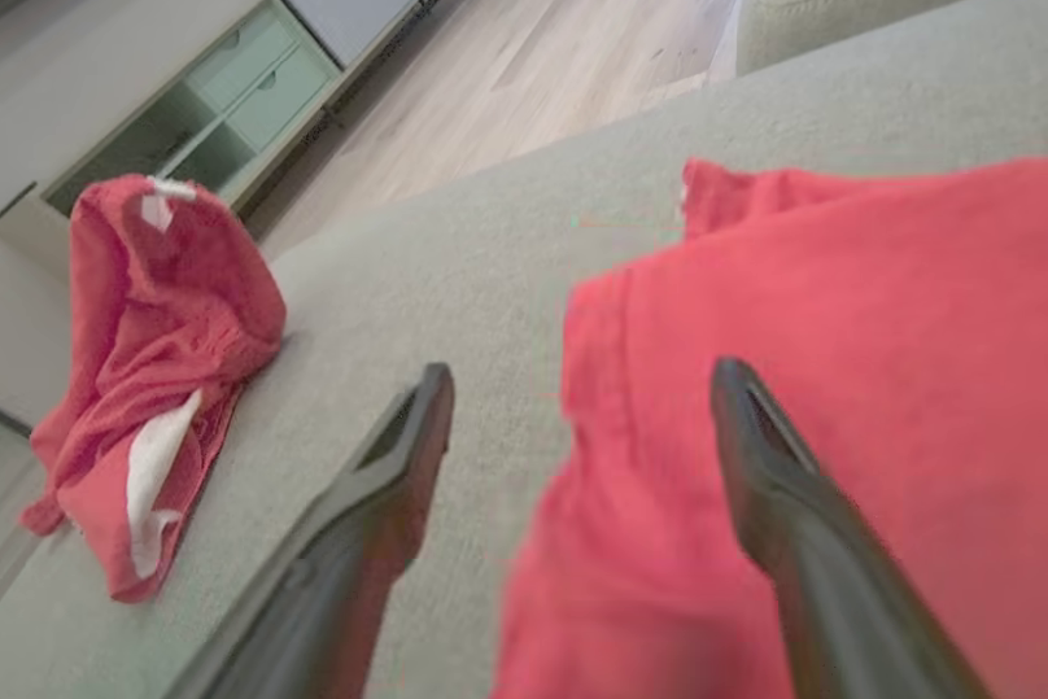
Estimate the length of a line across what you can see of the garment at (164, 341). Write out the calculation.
Real size ≈ 19.2 cm
Edge pixels: (117, 598), (193, 186)
Size in pixels = √((193 − 117)² + (598 − 186)²) = 419 px
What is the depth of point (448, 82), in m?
2.024
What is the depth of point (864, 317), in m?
0.120
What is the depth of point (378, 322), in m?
0.321
